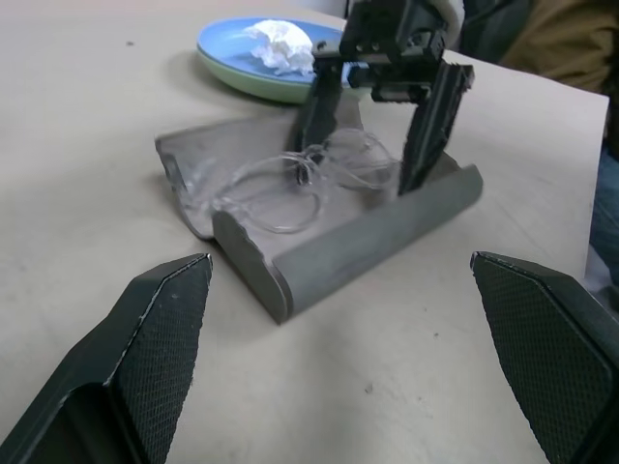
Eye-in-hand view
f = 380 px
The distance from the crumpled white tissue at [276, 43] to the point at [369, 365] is 31.3cm.
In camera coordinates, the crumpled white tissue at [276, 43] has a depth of 35.3cm.
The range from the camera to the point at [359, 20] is 20.6cm.
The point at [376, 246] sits 17.7cm from the camera.
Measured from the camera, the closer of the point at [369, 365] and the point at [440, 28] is the point at [369, 365].
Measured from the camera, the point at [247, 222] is 19.7cm away.
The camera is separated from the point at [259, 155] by 22.3cm.
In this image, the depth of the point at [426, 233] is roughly 20.9cm.
